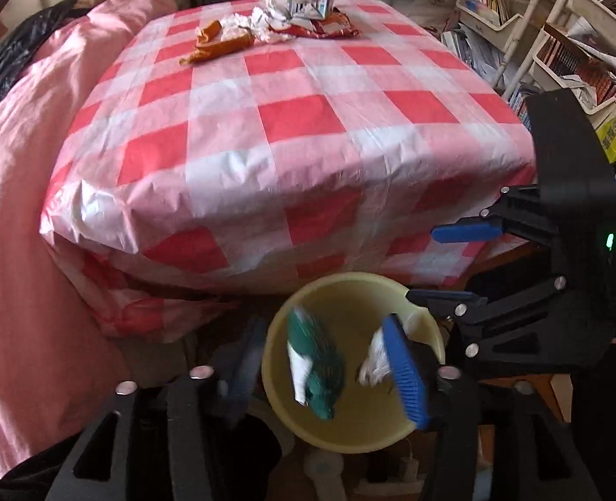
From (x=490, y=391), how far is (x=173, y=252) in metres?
0.215

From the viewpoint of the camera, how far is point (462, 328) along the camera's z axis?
0.119 m

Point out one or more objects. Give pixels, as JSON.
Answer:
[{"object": "pale yellow bin", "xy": [429, 331]}, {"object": "pink quilt", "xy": [15, 196]}]

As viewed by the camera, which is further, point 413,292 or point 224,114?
point 224,114

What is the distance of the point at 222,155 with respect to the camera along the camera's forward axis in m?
0.164

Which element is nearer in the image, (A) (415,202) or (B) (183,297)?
(A) (415,202)

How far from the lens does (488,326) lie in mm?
109

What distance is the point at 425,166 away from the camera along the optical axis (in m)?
0.181

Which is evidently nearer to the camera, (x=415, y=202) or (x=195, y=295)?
(x=415, y=202)

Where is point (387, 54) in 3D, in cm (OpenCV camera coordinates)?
(9.2, -23.4, 24.8)

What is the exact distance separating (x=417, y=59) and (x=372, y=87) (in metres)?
0.118

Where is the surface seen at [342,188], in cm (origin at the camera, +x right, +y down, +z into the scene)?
(2.3, -4.3, 18.0)

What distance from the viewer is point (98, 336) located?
194 mm

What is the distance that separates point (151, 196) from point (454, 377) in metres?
0.188

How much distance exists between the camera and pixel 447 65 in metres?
0.249

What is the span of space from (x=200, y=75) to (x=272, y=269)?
0.214 metres

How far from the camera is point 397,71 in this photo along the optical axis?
22.9 centimetres

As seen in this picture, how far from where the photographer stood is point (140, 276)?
21.1 centimetres
